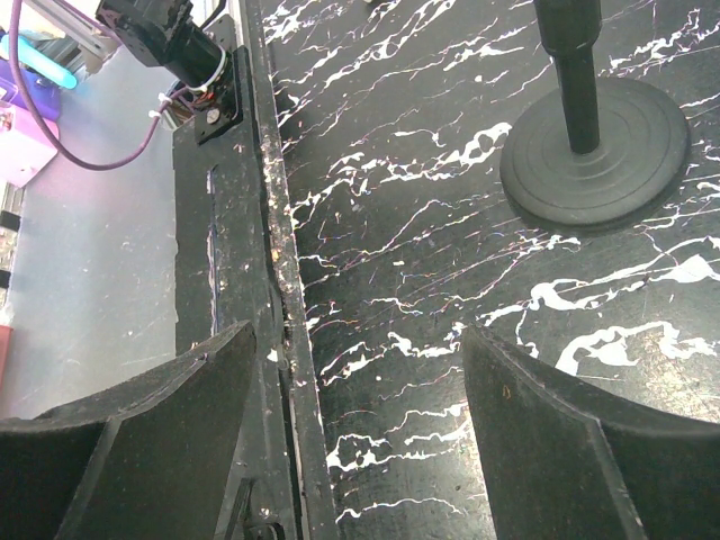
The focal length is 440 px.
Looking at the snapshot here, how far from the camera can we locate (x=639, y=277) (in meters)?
0.253

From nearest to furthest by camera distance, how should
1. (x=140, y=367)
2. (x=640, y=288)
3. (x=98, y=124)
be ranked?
(x=640, y=288)
(x=140, y=367)
(x=98, y=124)

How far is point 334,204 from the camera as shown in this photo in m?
0.389

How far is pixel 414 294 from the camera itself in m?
0.322

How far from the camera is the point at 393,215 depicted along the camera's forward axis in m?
0.354

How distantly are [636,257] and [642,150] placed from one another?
6.9 cm

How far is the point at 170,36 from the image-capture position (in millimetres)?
464

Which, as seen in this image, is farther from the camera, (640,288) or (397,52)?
(397,52)

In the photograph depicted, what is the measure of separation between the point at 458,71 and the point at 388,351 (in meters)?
0.238

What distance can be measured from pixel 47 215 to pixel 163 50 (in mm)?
384

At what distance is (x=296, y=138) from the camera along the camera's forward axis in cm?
44.3

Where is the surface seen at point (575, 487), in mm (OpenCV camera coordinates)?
(35, 35, 71)

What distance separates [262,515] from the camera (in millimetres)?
330

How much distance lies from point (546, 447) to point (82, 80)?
97.2 centimetres

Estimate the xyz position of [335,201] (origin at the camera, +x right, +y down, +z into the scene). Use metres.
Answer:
(-0.022, -0.064, 0.389)

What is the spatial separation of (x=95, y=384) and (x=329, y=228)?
1.070ft

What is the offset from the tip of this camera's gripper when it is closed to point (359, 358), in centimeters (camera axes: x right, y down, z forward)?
(0.1, 4.2, 17.9)

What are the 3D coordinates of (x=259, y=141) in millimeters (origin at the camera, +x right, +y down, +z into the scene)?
(-110, -144, 477)

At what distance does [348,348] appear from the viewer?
336 mm

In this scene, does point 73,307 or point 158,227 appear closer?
point 158,227

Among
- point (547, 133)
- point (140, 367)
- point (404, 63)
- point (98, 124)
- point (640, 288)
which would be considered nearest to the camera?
point (640, 288)

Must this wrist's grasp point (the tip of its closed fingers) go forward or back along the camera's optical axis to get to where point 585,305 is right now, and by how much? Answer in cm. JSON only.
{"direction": "forward", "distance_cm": 11.4}

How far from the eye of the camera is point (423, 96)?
37.7cm

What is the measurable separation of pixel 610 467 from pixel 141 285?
52.1 centimetres

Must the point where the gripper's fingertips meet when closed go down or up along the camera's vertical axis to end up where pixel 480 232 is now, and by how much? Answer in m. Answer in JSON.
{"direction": "up", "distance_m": 0.049}

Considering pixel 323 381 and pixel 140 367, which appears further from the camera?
pixel 140 367

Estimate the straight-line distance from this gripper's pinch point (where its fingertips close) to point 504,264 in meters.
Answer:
0.178
